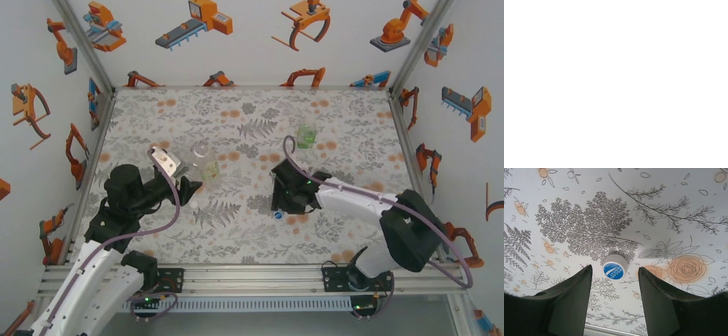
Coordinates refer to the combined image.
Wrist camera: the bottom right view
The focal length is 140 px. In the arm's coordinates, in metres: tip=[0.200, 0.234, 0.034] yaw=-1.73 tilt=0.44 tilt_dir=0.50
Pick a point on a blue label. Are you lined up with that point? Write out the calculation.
Blue label: at (614, 269)
Going straight down, the gripper lands at: (617, 263)
Error right in the image ≈ -0.004 m
Error up in the image ≈ -0.008 m
Image right, in the arm's axes = (cos(yaw), sin(yaw)) = (cos(-1.73), sin(-1.73)) = (-0.159, -0.987)
Image up, in the arm's axes = (-sin(yaw), cos(yaw)) = (0.987, -0.159)
Move = error right × image right + error up × image up = -0.004 × (-0.159, -0.987) + (-0.008) × (0.987, -0.159) = (-0.007, 0.005) m
New position = tip + move = (0.200, 0.234) + (-0.007, 0.005) = (0.193, 0.239) m
Length of the move = √((-0.007)² + 0.005²) = 0.009 m
Lined up (within 0.02 m)? 0.009 < 0.02, so yes
